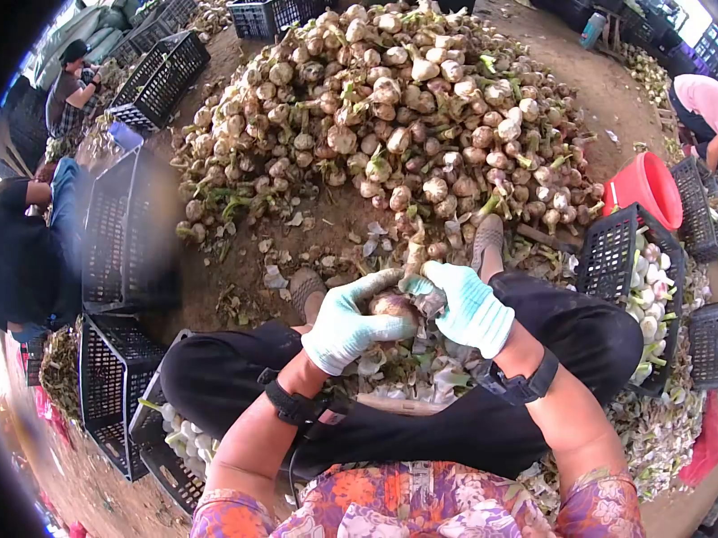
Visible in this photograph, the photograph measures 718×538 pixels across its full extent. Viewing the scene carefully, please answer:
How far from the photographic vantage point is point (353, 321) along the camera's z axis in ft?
0.85

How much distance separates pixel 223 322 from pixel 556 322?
74.9 centimetres

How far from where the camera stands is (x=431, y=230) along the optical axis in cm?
64.4

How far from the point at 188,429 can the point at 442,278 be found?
618 millimetres

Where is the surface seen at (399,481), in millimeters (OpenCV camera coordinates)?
(36, 222, 224)

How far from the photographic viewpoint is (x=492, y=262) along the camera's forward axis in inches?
21.77

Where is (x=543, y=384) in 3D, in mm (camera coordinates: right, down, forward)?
(169, 108, 198)

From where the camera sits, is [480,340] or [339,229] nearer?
[480,340]

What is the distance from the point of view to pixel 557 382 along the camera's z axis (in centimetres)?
19.9

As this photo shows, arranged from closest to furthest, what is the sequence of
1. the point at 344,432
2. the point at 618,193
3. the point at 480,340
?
the point at 480,340 → the point at 344,432 → the point at 618,193

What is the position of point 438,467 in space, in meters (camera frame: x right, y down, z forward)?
(0.083, 0.222, 0.241)

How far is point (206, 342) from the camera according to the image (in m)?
0.33

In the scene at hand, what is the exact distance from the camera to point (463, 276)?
241 millimetres

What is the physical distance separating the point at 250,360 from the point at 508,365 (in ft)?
1.04

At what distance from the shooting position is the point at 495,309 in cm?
22.8

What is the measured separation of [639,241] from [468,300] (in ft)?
2.14

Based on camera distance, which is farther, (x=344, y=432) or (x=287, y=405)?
(x=344, y=432)

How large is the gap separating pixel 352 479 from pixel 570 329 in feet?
1.19

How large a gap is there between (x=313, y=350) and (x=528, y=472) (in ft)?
2.10

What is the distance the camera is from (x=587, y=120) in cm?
69.9

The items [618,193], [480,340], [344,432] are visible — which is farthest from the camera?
[618,193]

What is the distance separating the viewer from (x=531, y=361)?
0.695 ft

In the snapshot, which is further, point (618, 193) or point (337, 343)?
point (618, 193)
